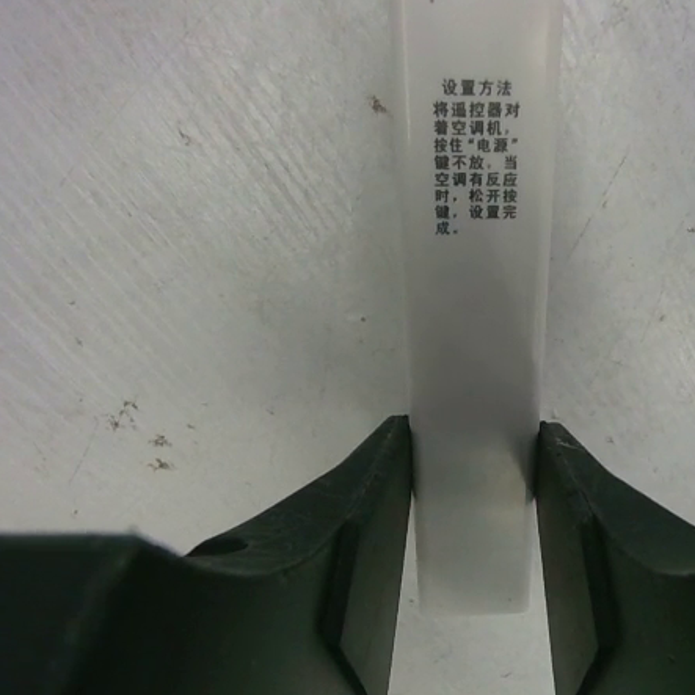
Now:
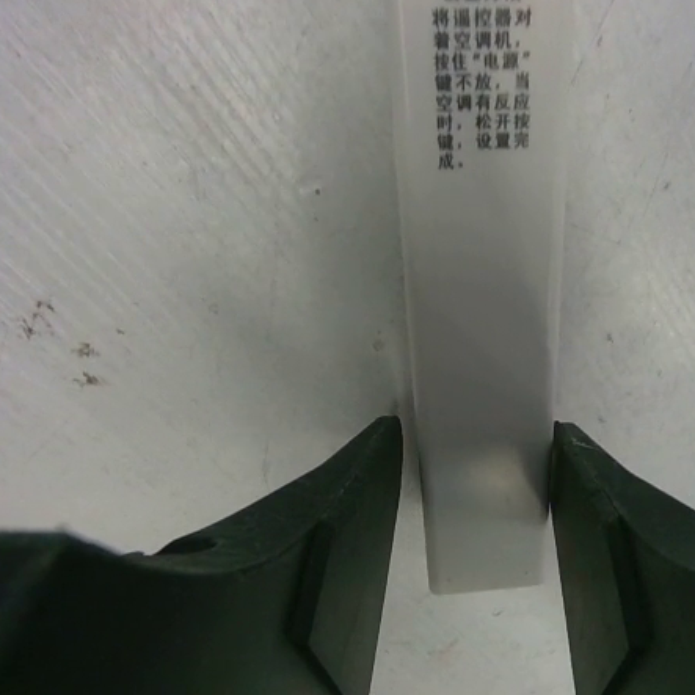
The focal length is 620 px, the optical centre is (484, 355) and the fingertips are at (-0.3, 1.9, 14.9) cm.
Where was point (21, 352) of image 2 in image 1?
[107, 441]
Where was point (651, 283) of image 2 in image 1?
[649, 395]
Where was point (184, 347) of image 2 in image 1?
[243, 440]
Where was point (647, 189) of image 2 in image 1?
[644, 319]
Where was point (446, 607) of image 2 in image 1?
[459, 668]
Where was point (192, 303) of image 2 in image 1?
[252, 406]
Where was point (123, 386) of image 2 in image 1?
[189, 471]
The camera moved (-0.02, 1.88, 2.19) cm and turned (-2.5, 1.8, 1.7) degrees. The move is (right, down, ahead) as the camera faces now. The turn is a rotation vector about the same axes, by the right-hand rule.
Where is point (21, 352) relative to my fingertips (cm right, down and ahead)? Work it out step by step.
In image 1: (107, 441)
Lens distortion: small
With the camera's turn undone = (107, 441) rotated by (2.5, -1.8, -1.7) degrees = (84, 427)
Disparity in y = 427 - 352 = 75 px
Pixels from centre = 427 - 355 = 72 px
Depth = (focal length * move down - pixels from centre * move ahead) / disparity = (620 * 1.88 - 72 * 2.19) / 75 = (1165.6 - 157.68) / 75 = 1007.92 / 75 = 13.4 cm
Right of the camera = (x - centre x) * depth / focal length = (21 - 484) * 13.4 / 620 = -10.0 cm
Down from the camera = (y - centre y) * depth / focal length = (352 - 355) * 13.4 / 620 = -0.1 cm
Offset = (right, down, depth) - fingertips = (-10.0, -0.1, 13.4) - (-0.3, 1.9, 14.9) = (-9.7, -2.0, -1.5) cm
Is that point where the fingertips would close? no
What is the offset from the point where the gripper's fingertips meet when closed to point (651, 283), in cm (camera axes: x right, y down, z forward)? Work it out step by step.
In image 1: (649, 395)
Lens distortion: small
With the camera's turn undone = (649, 395) rotated by (2.5, -1.8, -1.7) degrees = (629, 363)
Disparity in y = 363 - 283 = 80 px
Pixels from centre = 363 - 355 = 8 px
Depth = (focal length * move down - pixels from centre * move ahead) / disparity = (620 * 1.88 - 8 * 2.19) / 80 = (1165.6 - 17.52) / 80 = 1148.08 / 80 = 14.4 cm
Right of the camera = (x - centre x) * depth / focal length = (651 - 484) * 14.4 / 620 = 3.9 cm
Down from the camera = (y - centre y) * depth / focal length = (283 - 355) * 14.4 / 620 = -1.7 cm
Offset = (right, down, depth) - fingertips = (3.9, -1.7, 14.4) - (-0.3, 1.9, 14.9) = (4.2, -3.6, -0.5) cm
Is that point where the fingertips would close? no
